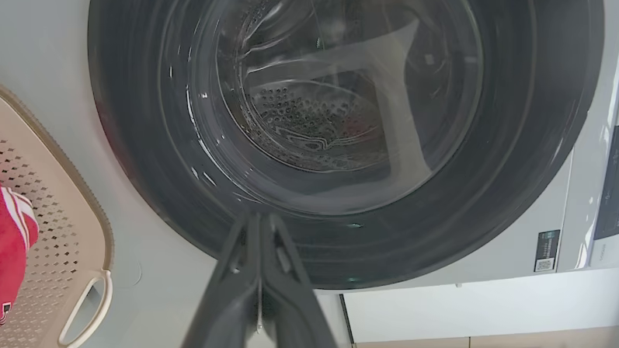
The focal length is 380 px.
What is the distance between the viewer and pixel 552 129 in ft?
1.169

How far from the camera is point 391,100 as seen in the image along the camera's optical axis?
0.432 m

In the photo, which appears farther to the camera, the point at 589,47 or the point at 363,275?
the point at 363,275

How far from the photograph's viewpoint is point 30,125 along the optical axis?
366 mm

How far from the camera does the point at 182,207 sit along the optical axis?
1.353 feet

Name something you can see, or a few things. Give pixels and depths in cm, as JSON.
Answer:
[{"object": "white washing machine", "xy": [26, 28], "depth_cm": 35.2}]

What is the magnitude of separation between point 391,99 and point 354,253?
0.180 meters

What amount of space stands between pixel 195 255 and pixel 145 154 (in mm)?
167

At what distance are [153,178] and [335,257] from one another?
228 mm

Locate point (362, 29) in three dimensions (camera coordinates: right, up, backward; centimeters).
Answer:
(5.4, 14.9, -40.4)

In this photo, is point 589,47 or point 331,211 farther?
point 331,211

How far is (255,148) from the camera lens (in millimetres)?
465

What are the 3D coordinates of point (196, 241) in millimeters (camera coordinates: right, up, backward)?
(-131, -80, -429)

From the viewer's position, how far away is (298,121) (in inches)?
17.88

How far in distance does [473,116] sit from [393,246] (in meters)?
0.162

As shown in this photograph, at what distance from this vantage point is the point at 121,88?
352 millimetres

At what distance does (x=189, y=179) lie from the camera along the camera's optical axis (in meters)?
0.409
